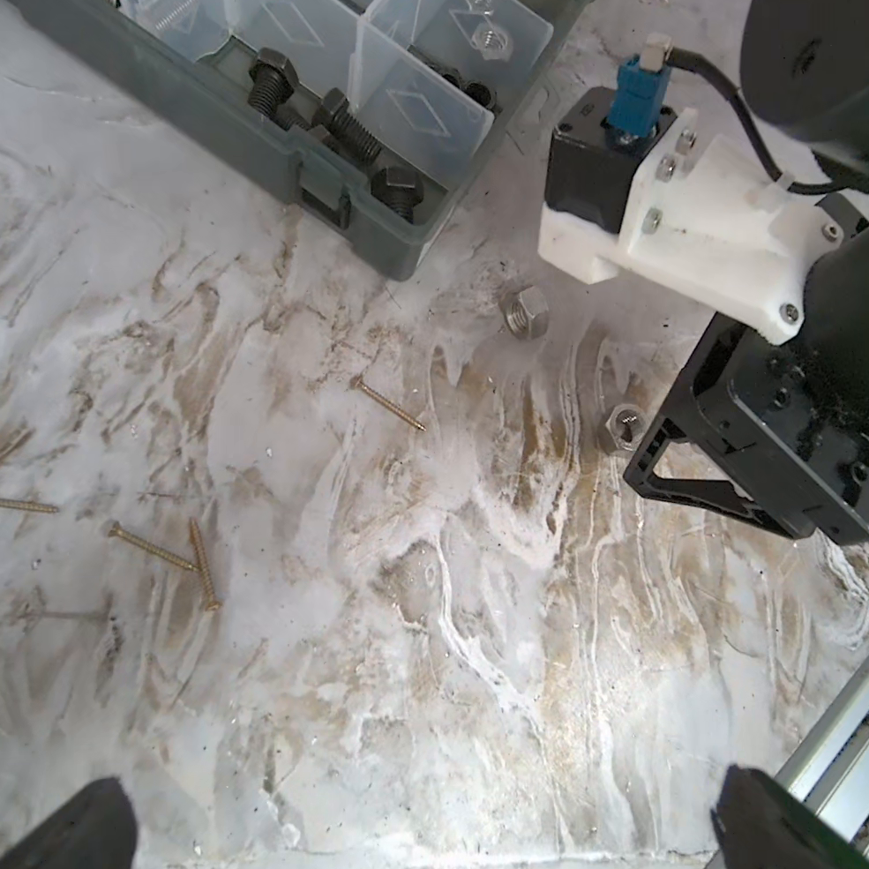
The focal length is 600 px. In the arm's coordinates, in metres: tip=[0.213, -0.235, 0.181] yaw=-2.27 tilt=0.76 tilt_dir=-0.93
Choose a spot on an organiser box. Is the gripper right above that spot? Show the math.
Organiser box: pixel (191, 101)
Where the gripper would land: (342, 713)
Gap right in the image ≈ -0.078 m
Gap up in the image ≈ 0.250 m
Image right, in the arm's axes = (cos(yaw), sin(yaw)) = (cos(-2.27), sin(-2.27)) = (-0.644, -0.765)
Image up, in the arm's axes = (-sin(yaw), cos(yaw)) = (0.765, -0.644)
Move = gap right * image right + gap up * image up = -0.078 * (-0.644, -0.765) + 0.250 * (0.765, -0.644) = (0.241, -0.101) m
Target = tip + move = (0.213, -0.235) + (0.241, -0.101) = (0.454, -0.336) m
Distance to move = sqrt(0.241^2 + (-0.101)^2) = 0.261 m
Lined up (within 0.02 m)? 0.261 >= 0.02, so no
